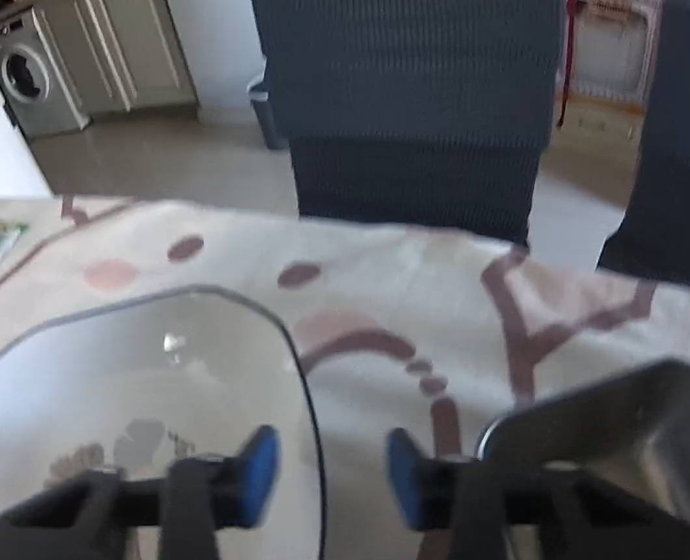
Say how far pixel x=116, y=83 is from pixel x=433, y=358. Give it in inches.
99.0 in
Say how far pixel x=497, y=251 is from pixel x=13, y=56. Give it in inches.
114.9 in
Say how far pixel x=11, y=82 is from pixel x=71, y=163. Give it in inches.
31.2 in
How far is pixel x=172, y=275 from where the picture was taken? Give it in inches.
13.0 in
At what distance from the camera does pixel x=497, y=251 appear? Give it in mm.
311 mm
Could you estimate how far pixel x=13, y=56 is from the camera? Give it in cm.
205.0 cm
